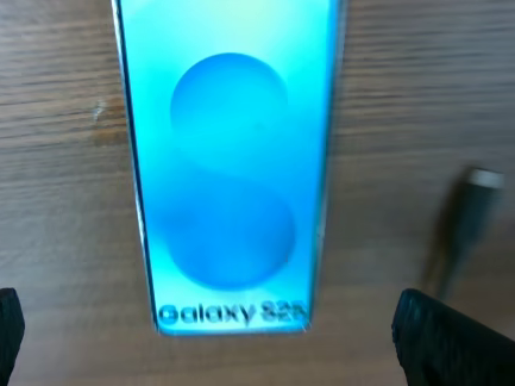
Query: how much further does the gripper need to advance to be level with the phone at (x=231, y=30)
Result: 6.1 centimetres
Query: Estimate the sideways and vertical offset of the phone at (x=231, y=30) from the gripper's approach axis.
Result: Right 0.6 centimetres, up 5.8 centimetres
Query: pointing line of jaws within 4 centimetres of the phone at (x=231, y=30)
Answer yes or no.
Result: No
